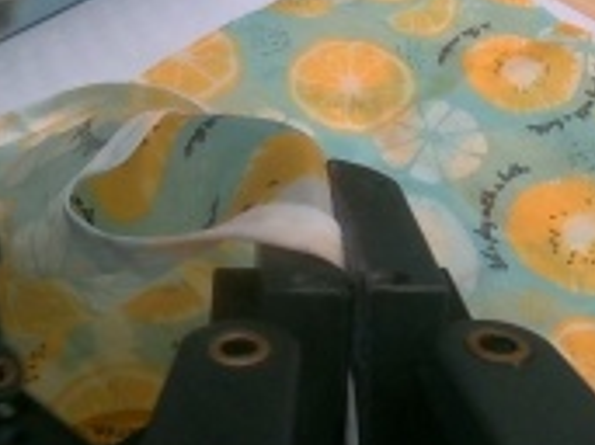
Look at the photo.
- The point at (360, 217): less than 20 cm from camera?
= yep
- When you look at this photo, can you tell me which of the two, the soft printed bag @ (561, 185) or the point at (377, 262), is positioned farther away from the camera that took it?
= soft printed bag @ (561, 185)
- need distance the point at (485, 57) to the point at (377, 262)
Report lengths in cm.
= 25.4
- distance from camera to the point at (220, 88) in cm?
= 30.5
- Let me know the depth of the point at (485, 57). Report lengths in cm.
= 31.9
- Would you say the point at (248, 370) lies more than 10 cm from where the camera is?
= nope
